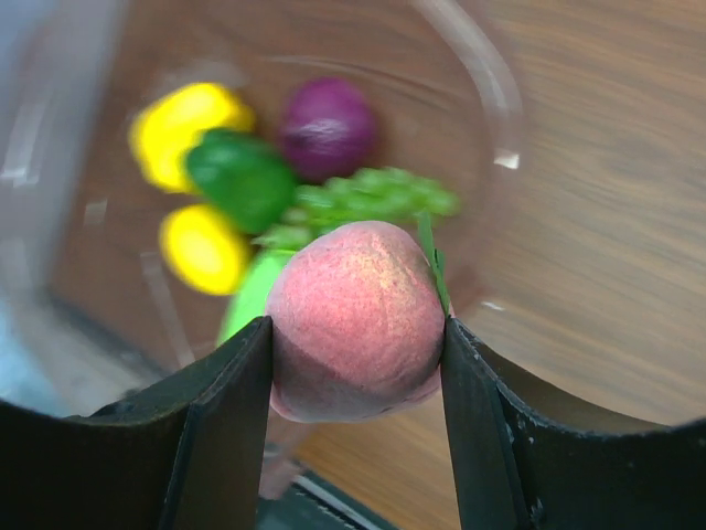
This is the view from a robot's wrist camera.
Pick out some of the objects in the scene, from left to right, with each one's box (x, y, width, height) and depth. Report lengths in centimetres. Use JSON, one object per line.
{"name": "clear plastic container", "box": [0, 0, 523, 497], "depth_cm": 49.2}
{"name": "yellow toy fruit", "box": [129, 83, 126, 110], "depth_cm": 35.5}
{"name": "yellow toy fruit", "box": [159, 204, 91, 92], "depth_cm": 37.1}
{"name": "green toy pepper", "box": [185, 128, 112, 107], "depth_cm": 32.6}
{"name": "bright green toy vegetable", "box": [218, 251, 75, 93], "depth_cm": 36.8}
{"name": "purple toy onion", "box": [279, 77, 98, 106], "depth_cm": 31.8}

